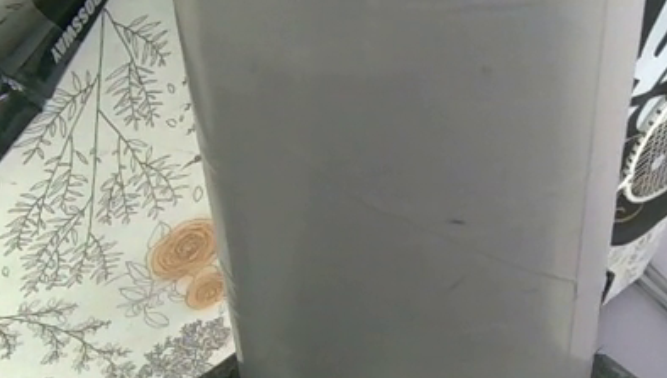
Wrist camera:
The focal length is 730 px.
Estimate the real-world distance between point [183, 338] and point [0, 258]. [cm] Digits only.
13.3
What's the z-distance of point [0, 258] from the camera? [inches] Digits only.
11.9
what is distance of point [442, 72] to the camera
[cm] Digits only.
7.6
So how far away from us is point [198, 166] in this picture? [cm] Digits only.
33.3
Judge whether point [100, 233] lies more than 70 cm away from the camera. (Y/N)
N
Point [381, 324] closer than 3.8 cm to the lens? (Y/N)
N
